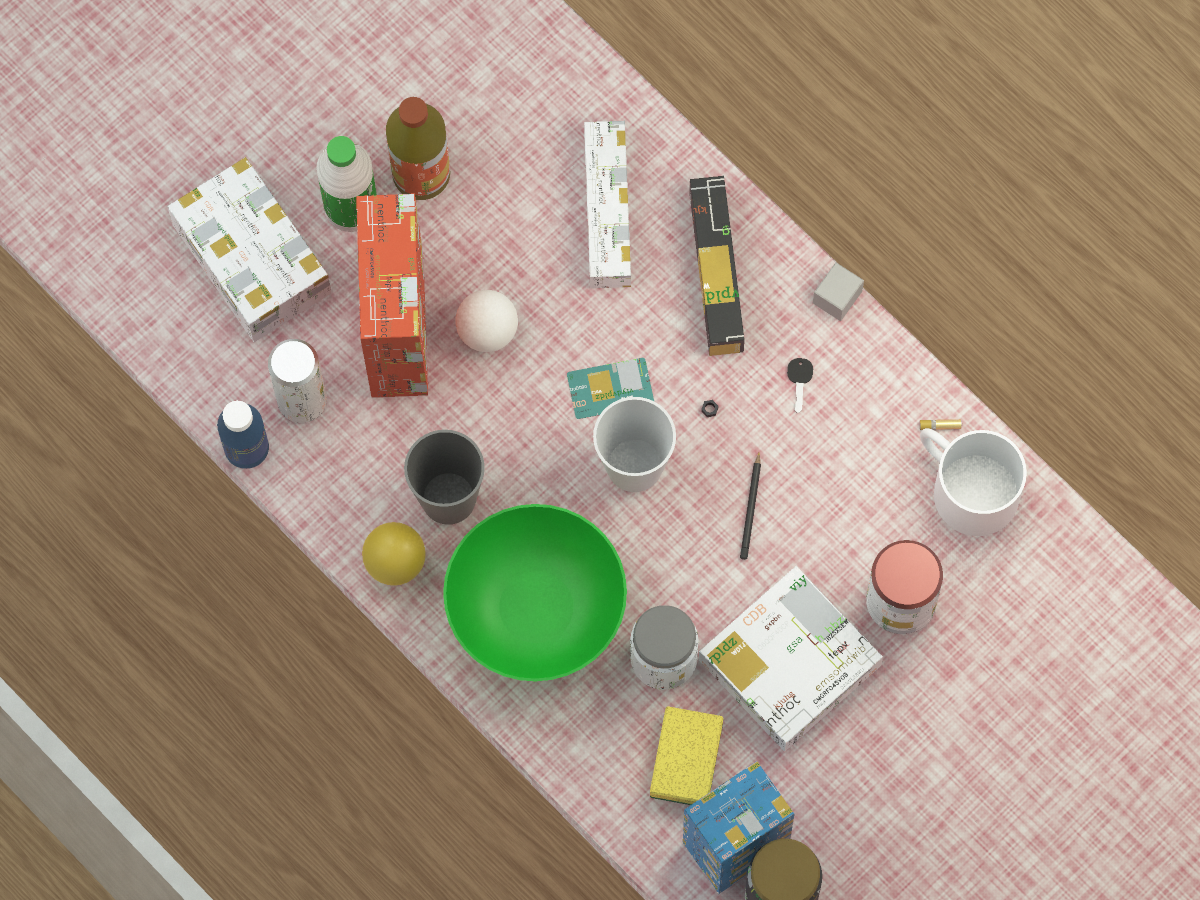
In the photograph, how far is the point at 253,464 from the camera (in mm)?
4677

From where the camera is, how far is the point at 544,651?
4.62 metres

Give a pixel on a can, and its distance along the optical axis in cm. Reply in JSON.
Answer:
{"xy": [904, 586], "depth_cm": 453.0}

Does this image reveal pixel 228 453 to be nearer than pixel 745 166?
Yes

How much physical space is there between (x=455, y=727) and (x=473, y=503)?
0.81 metres

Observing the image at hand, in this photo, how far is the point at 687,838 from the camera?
177.70 inches

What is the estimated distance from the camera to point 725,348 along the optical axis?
470.0cm

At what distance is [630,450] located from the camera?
4.68 m

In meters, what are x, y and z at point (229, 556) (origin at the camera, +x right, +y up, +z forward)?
(-0.459, -0.132, 5.450)

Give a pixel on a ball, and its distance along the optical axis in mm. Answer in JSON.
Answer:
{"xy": [393, 553], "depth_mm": 4590}

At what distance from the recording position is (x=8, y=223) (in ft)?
15.65

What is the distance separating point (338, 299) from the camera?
474.1 cm

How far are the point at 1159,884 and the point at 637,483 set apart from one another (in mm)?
683

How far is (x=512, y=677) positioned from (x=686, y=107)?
127.8 centimetres

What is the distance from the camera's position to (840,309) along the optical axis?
4694mm

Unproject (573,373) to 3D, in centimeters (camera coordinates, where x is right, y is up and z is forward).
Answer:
(-2.8, 8.2, 471.4)

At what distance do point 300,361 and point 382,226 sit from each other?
166 mm
